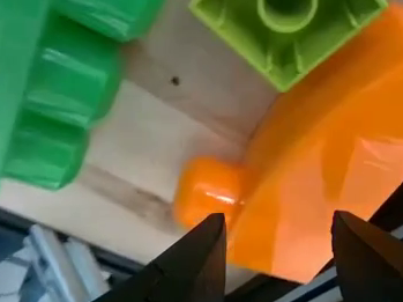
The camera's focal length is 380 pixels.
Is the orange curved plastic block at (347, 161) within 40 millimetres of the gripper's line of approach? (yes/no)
Yes

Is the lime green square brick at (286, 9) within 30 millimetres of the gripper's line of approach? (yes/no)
No

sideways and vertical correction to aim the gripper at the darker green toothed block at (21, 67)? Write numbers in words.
Left by sixty-six millimetres and up by forty-seven millimetres

